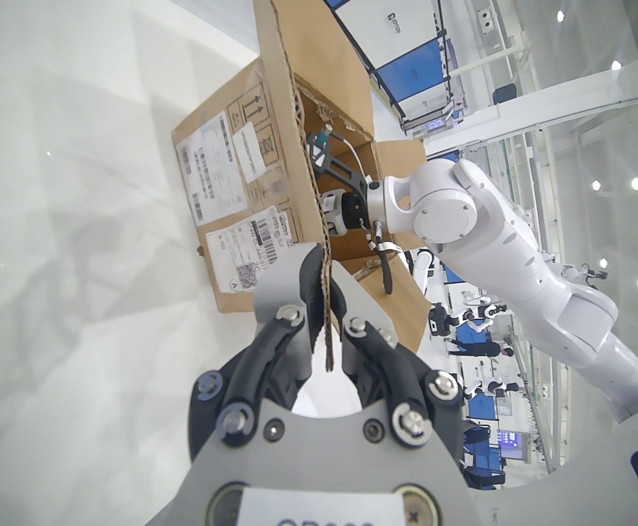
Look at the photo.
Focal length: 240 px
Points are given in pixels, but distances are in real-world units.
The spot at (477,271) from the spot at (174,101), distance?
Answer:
449 mm
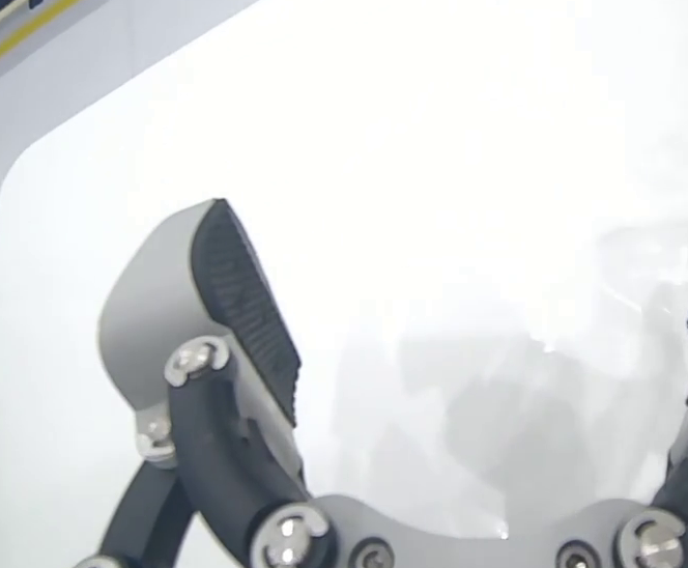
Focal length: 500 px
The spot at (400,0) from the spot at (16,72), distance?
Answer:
2084 mm
